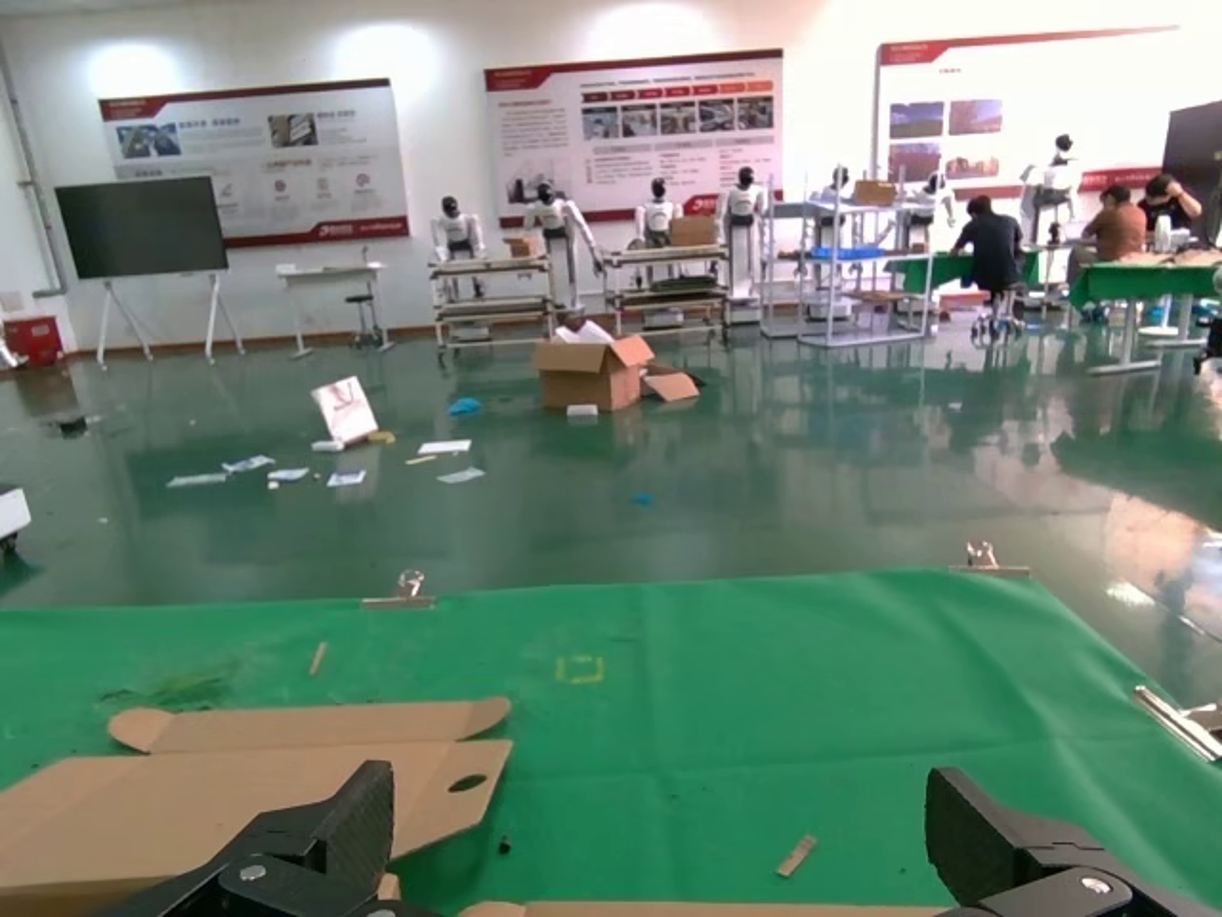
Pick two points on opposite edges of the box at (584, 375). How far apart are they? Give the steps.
True span ≈ 59.0 cm
Edge pixels: (542, 378), (639, 372)
Span in pixels = √((639 − 542)² + (378 − 372)²) = 97 px
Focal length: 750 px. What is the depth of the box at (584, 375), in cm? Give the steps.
Depth = focal length × true span / span in pixels = 750 × 59.0 / 97 = 456.2 cm
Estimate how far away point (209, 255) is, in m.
6.169
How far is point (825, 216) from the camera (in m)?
6.414
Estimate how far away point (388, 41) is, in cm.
592.7
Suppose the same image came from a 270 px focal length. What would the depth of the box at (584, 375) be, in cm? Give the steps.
Depth = focal length × true span / span in pixels = 270 × 59.0 / 97 = 164.2 cm
